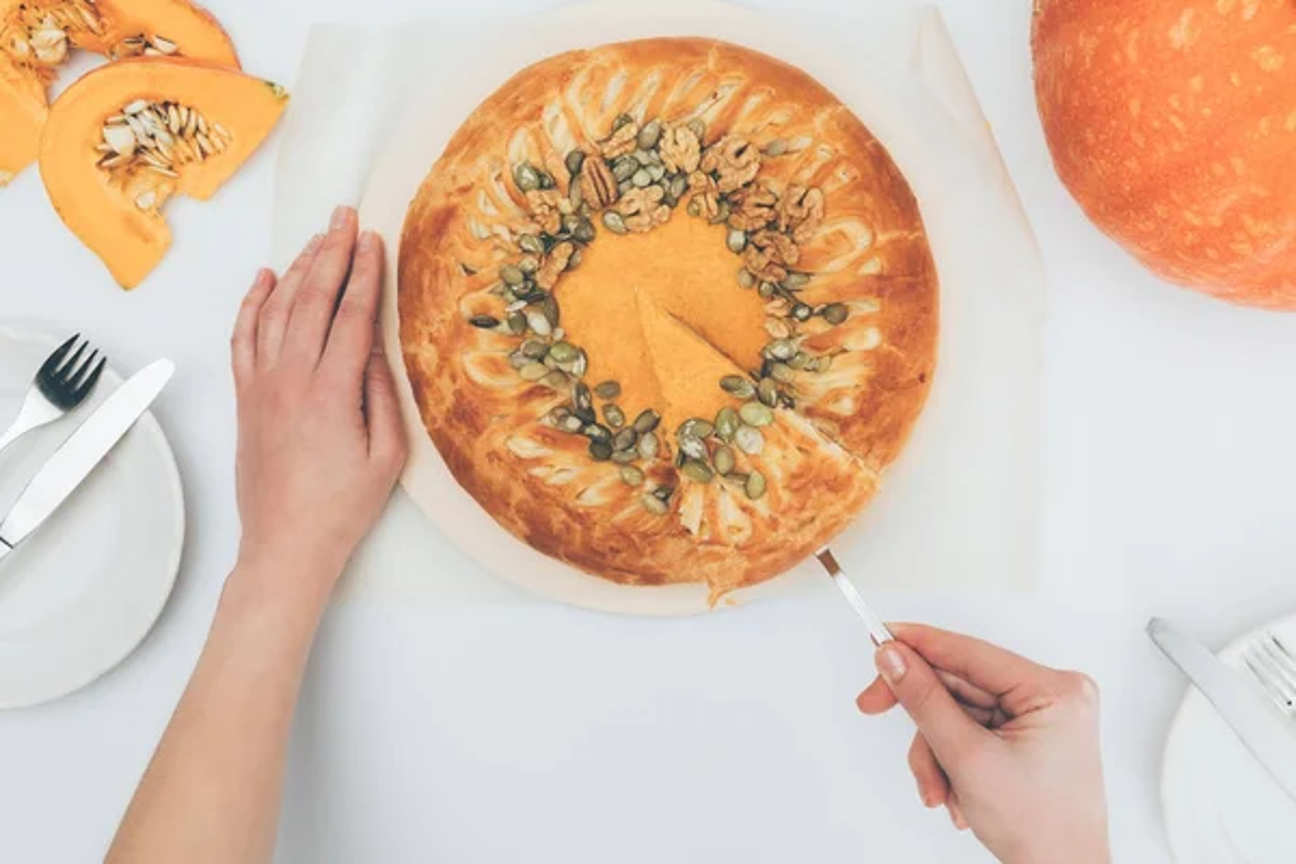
Input: please estimate depth for the pumpkin slice with skin at (147, 150)
Output: Somewhere near 81.7 cm.
Input: Find the distance between pixel (1003, 180) and the baked pastry at (666, 312).
Output: Roughly 18.9 cm.
Input: From the camera, how far is the baked pastry at (666, 312)?
Output: Looks like 76.4 cm.
Input: Please tell me the depth of pixel (826, 579) as seen from the camera.
Output: Estimated at 83.5 cm.
Input: i need the depth for pixel (258, 413)
Output: 83.2 cm or so.
Input: Give me the depth of pixel (1003, 180).
Output: The depth is 82.4 cm.
Input: If I'm looking through this camera, how far away is pixel (465, 586)?
Output: I'd estimate 83.8 cm.
